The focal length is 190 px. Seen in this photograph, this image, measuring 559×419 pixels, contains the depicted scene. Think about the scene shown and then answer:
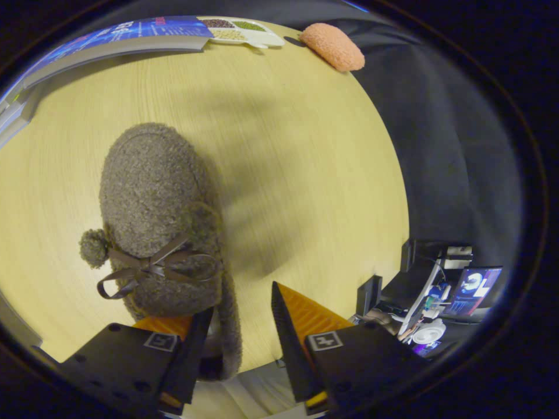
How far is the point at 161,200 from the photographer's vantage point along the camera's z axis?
8.9 centimetres

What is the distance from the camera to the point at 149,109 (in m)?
0.133

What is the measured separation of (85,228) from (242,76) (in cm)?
26.9

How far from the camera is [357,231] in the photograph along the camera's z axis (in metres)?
0.268

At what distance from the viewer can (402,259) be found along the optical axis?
0.364m

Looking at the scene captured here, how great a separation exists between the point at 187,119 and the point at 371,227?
31.0cm

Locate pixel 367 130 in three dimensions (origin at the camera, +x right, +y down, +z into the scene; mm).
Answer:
(177, -175, 312)

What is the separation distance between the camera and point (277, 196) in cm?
19.9

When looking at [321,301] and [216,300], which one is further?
[321,301]

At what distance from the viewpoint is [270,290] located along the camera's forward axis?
190mm

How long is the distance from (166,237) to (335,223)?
206mm

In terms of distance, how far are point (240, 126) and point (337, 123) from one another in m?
0.167

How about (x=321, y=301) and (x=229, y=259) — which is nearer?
(x=229, y=259)

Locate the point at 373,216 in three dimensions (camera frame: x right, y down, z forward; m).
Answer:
(0.159, 0.011, 0.294)

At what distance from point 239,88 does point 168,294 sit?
0.815 feet

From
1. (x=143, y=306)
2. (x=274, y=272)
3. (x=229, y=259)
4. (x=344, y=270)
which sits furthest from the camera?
(x=344, y=270)

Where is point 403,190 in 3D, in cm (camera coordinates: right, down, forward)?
(29.2, -5.2, 37.3)

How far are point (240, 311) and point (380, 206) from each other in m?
0.290

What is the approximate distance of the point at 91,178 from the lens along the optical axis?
0.105 meters

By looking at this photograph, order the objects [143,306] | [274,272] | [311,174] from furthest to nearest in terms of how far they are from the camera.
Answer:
1. [311,174]
2. [274,272]
3. [143,306]

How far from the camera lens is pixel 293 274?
206 millimetres

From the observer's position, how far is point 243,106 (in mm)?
186

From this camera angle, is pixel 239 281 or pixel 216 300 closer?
pixel 216 300
